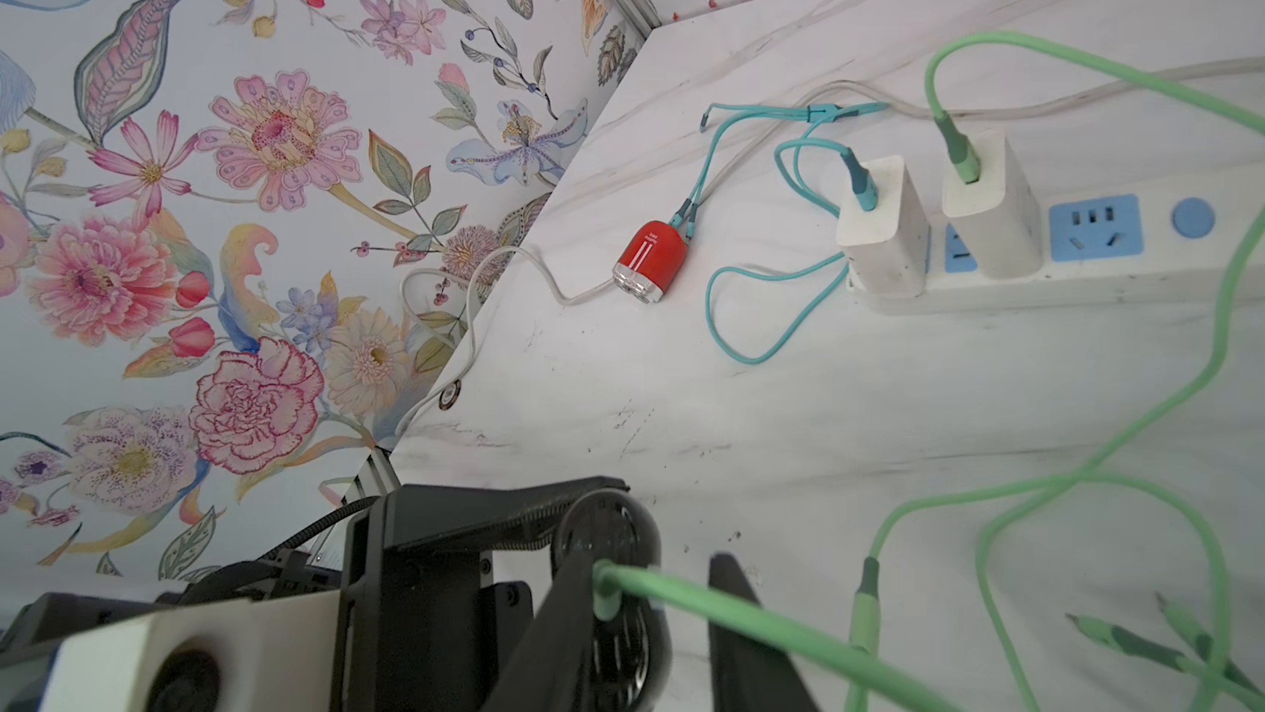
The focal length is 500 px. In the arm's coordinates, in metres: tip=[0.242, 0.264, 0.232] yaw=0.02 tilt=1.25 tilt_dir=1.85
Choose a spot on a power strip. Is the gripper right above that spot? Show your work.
Power strip: pixel (1227, 246)
Going straight down, the gripper lands at: (944, 693)
Offset right in the picture ≈ 0.170 m
Offset up in the picture ≈ 0.138 m
Picture right, in the arm's axes = (cos(yaw), sin(yaw)) = (cos(0.02), sin(0.02)) = (1.000, 0.020)
Picture up, in the arm's axes = (-sin(yaw), cos(yaw)) = (-0.020, 1.000)
Move = offset right * picture right + offset up * picture up = 0.170 * (1.000, 0.020) + 0.138 * (-0.020, 1.000) = (0.167, 0.141) m
Goal = tip + move = (0.242, 0.264) + (0.167, 0.141) = (0.409, 0.405) m
Distance to move = sqrt(0.167^2 + 0.141^2) = 0.219 m
Lined up (within 0.02 m)? 0.219 >= 0.02, so no
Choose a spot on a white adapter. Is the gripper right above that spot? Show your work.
White adapter: pixel (984, 209)
Going straight down, the gripper lands at: (944, 693)
Offset right in the picture ≈ 0.094 m
Offset up in the picture ≈ 0.159 m
Picture right, in the arm's axes = (cos(yaw), sin(yaw)) = (cos(0.02), sin(0.02)) = (1.000, 0.020)
Picture up, in the arm's axes = (-sin(yaw), cos(yaw)) = (-0.020, 1.000)
Move = offset right * picture right + offset up * picture up = 0.094 * (1.000, 0.020) + 0.159 * (-0.020, 1.000) = (0.091, 0.161) m
Goal = tip + move = (0.242, 0.264) + (0.091, 0.161) = (0.333, 0.425) m
Distance to move = sqrt(0.091^2 + 0.161^2) = 0.185 m
Lined up (within 0.02 m)? 0.185 >= 0.02, so no
